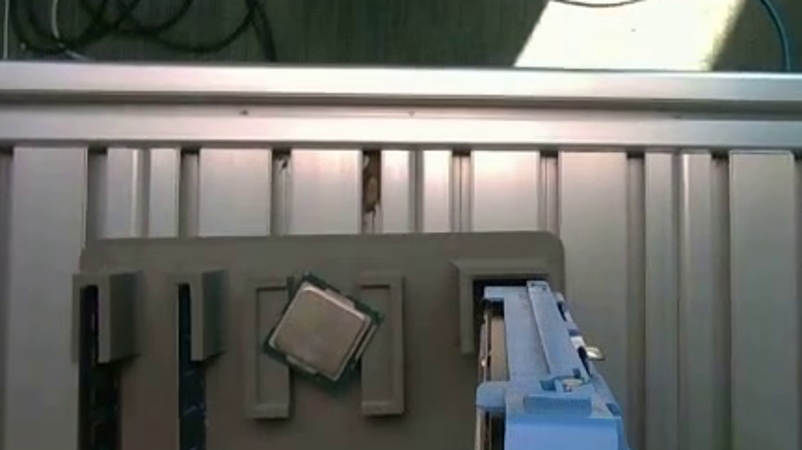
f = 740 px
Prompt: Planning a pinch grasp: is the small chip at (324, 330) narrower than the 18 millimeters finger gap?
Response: No

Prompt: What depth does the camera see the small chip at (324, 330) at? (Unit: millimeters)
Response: 305 millimeters

